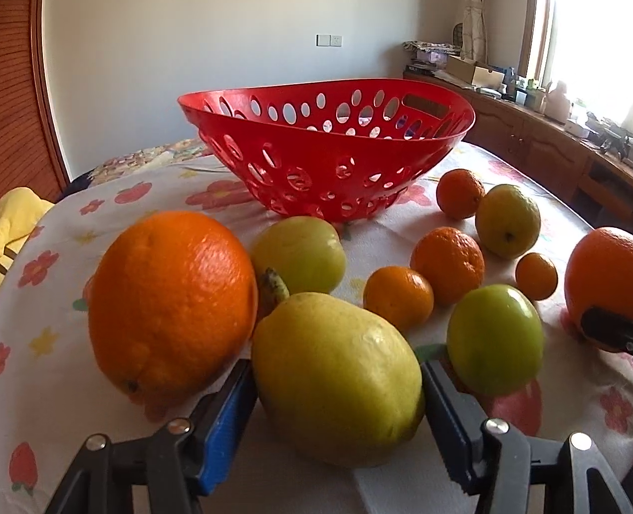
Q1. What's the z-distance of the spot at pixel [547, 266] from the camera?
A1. The range from the camera to the spot at pixel [547, 266] is 166mm.

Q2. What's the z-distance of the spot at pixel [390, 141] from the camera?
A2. The range from the camera to the spot at pixel [390, 141] is 148mm.

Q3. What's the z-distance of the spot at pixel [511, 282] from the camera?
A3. The range from the camera to the spot at pixel [511, 282] is 194mm.

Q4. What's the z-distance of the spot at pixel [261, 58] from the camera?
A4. The range from the camera to the spot at pixel [261, 58] is 1677mm.

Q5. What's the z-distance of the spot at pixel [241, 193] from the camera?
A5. The range from the camera to the spot at pixel [241, 193] is 290mm.

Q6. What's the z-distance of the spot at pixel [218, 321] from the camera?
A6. The range from the camera to the spot at pixel [218, 321] is 108mm.

